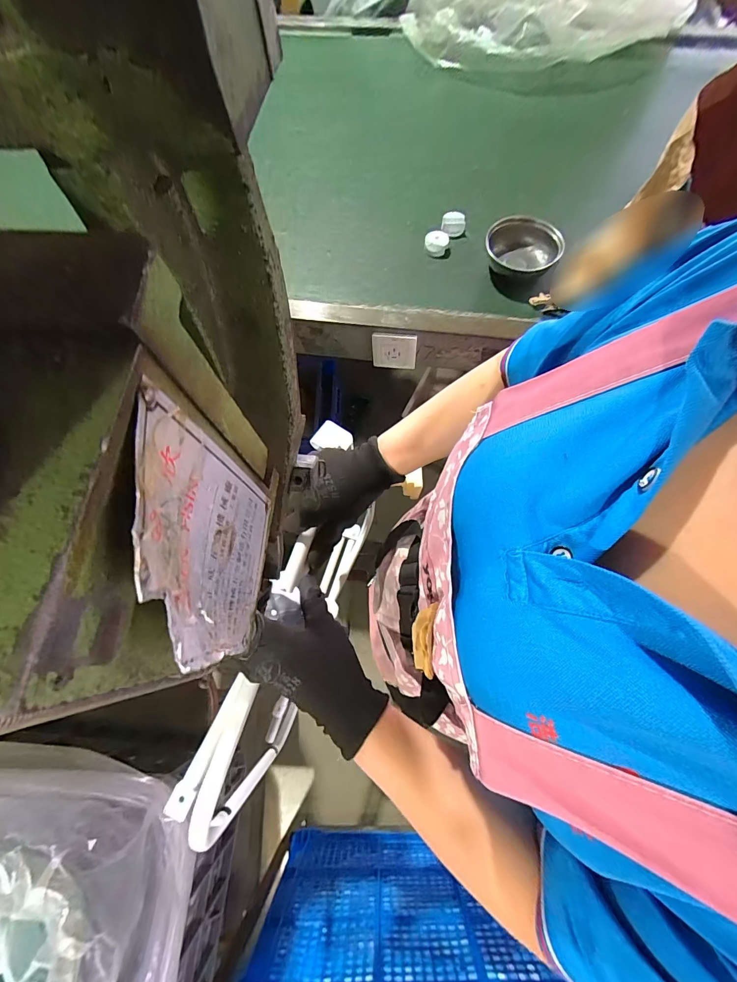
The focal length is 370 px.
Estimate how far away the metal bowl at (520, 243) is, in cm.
72.0
